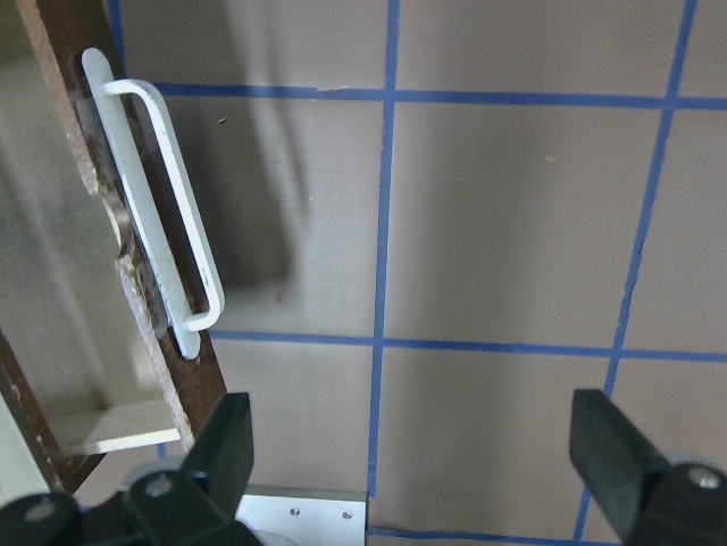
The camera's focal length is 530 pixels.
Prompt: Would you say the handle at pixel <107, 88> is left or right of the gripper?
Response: Left.

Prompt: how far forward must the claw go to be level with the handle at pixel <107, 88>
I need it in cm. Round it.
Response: ~18 cm.

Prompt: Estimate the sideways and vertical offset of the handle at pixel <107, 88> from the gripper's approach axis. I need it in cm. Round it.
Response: Left 17 cm; up 11 cm.

